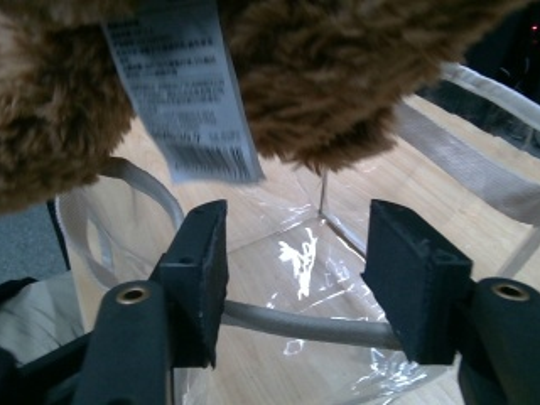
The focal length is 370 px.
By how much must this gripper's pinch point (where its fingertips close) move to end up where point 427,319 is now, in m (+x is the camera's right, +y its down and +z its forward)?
(0.024, 0.017, -0.038)

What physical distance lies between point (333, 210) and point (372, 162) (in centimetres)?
11.6

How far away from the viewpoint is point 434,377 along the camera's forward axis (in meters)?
0.291

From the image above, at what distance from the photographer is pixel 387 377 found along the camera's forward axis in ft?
0.954

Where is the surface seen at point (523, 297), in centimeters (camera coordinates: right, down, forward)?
(4.5, 1.7, 6.5)

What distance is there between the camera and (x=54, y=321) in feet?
1.345

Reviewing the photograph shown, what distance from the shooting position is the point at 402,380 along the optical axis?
289 millimetres

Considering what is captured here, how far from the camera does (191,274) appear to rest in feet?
0.233

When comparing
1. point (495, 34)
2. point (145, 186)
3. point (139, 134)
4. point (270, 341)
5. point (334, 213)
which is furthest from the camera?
point (495, 34)

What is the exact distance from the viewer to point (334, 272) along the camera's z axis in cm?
36.9

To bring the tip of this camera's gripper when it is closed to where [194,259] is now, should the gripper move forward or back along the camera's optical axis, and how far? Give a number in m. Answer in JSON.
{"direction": "back", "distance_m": 0.039}

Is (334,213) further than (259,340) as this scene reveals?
Yes

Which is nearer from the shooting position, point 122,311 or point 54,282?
point 122,311

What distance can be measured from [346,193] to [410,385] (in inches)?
9.15

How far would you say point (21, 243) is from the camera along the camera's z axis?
4.130 feet

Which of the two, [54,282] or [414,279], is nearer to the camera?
[414,279]

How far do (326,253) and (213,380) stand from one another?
0.167 metres

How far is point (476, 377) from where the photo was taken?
0.216 feet

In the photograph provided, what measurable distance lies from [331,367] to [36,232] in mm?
1338

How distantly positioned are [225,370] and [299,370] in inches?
2.36

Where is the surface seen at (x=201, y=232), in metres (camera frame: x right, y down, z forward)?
(-0.016, 0.007, 0.085)

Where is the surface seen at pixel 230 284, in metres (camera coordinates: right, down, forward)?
(-0.039, 0.080, 0.359)

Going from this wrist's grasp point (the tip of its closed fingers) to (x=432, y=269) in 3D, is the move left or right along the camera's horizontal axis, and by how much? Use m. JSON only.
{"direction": "right", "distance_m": 0.025}

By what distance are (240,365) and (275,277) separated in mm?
93

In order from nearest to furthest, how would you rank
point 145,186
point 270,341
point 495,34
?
point 145,186 < point 270,341 < point 495,34

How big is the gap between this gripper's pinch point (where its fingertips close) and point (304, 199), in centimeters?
34.0

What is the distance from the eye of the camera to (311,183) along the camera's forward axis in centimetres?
47.5
